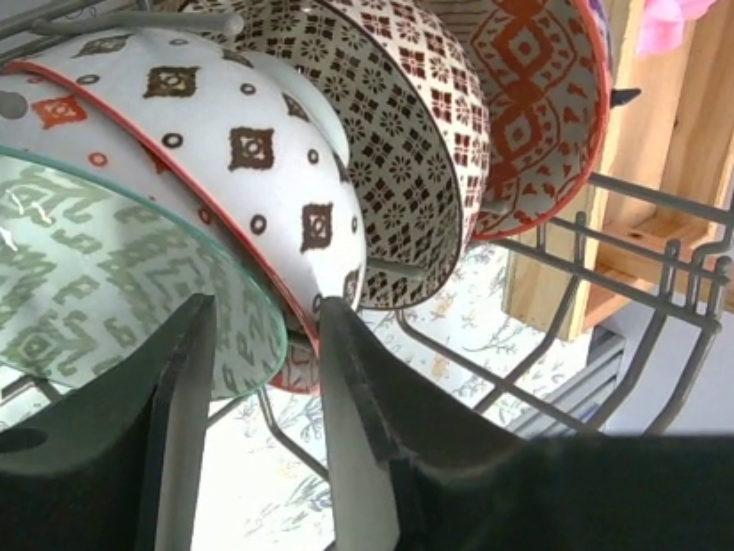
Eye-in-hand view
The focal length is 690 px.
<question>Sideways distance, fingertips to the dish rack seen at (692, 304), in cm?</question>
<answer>17.6 cm to the right</answer>
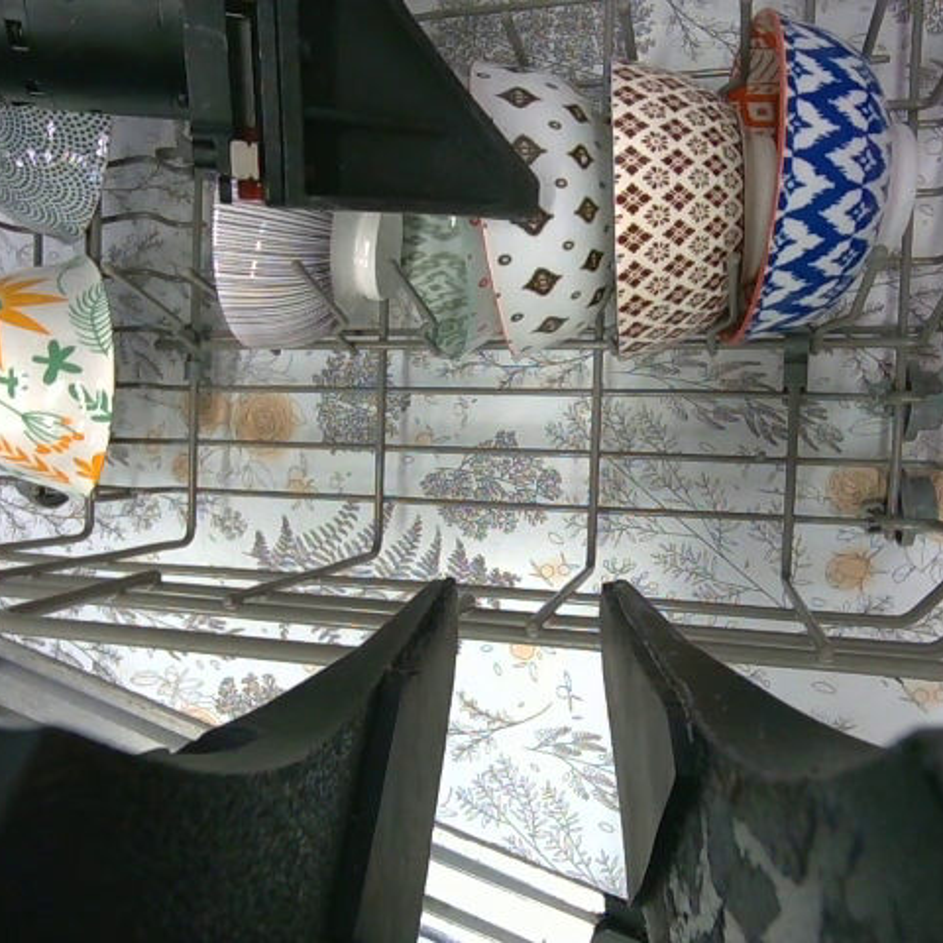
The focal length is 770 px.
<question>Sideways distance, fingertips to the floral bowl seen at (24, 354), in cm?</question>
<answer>22.1 cm to the left</answer>
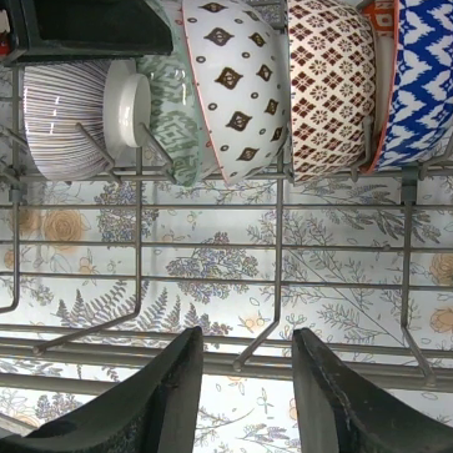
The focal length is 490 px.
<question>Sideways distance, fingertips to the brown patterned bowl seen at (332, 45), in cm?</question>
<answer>4.2 cm to the right</answer>
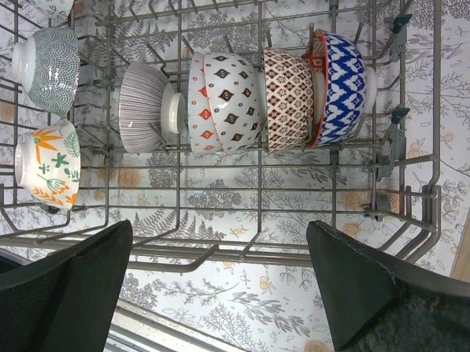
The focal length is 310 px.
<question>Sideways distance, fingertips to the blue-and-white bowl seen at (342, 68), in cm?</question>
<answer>10.4 cm to the right</answer>
